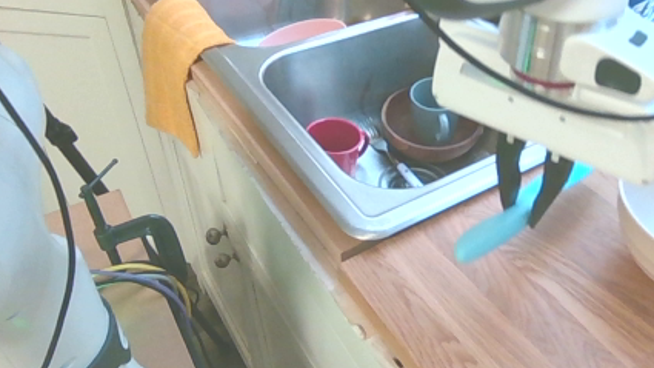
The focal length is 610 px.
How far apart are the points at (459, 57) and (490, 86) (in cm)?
3.5
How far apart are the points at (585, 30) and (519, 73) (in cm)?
6.7
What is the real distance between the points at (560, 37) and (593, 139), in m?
0.09
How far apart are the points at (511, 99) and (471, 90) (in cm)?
3.7
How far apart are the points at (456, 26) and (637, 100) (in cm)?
16.1
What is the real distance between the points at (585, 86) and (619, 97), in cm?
2.4
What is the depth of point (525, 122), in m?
0.49
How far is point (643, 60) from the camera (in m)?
0.40
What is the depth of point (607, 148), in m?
0.45
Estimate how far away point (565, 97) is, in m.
0.46
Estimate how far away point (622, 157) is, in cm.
44.8
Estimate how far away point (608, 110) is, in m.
0.44
